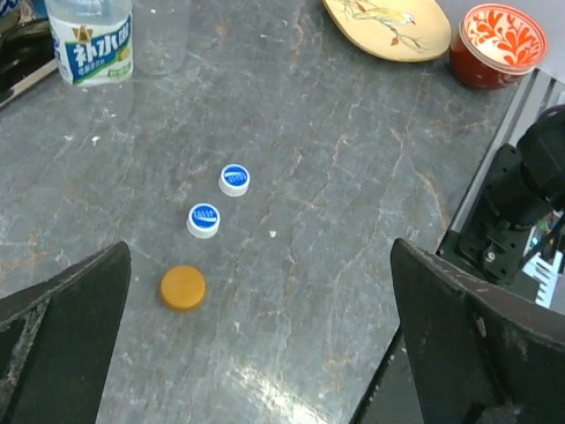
**The spot at pixel (406,236) and the blue-and-white label at pixel (94,39): distance in centimeters? Reply in plain English.**
Around 35.8 cm, point to point.

**which one is more distant the spot at pixel (489,240) or the blue-and-white label at pixel (94,39)
Reply in plain English.**
The spot at pixel (489,240) is the farther one.

**Camera-to-spot at pixel (170,154) range in centimeters? Reply in plain English.**
It's about 46.3 cm away.

**Verify: the spot at pixel (386,43) has smaller depth from the camera than the spot at pixel (38,105). Return a boolean.**
false

**Relative to the camera, is the spot at pixel (406,236) nearer than the spot at pixel (463,109)? Return a boolean.**
true

**How far are the spot at pixel (386,43) and the spot at pixel (170,154) from each other in centimeters? Reply in plain English.**
~35.9 cm

**Give me the range from the camera to the spot at pixel (520,268). Use centimeters. Reply in plain English.**
The spot at pixel (520,268) sits about 50.0 cm away.

**How far apart, point to point, are the spot at pixel (463,109) and the spot at pixel (520,268) in centimeters? Reply in plain English.**
Somewhere around 23.7 cm.

